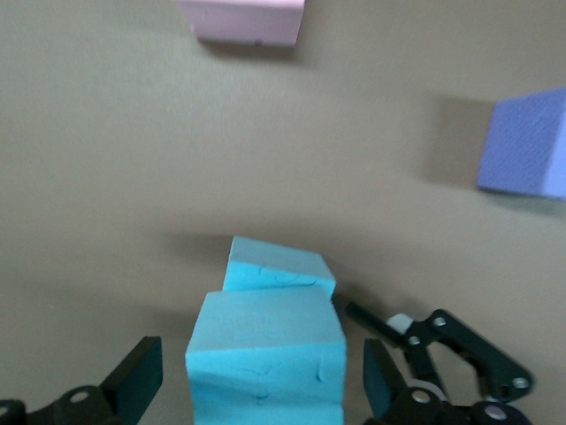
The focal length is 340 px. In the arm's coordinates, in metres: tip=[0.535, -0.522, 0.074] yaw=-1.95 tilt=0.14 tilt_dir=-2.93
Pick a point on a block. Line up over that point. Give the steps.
Block: pixel (523, 159)
Where the gripper would land: (264, 346)
Error right in the image ≈ 0.156 m
Error up in the image ≈ 0.083 m
Image right, in the arm's axes = (cos(yaw), sin(yaw)) = (cos(-1.95), sin(-1.95)) = (-0.370, -0.929)
Image up, in the arm's axes = (-sin(yaw), cos(yaw)) = (0.929, -0.370)
Move = error right * image right + error up * image up = 0.156 * (-0.370, -0.929) + 0.083 * (0.929, -0.370) = (0.019, -0.176) m
Target = tip + move = (0.535, -0.522) + (0.019, -0.176) = (0.554, -0.698) m
Length of the move = sqrt(0.019^2 + (-0.176)^2) = 0.177 m
Lined up before moving (within 0.02 m)? 0.177 >= 0.02, so no
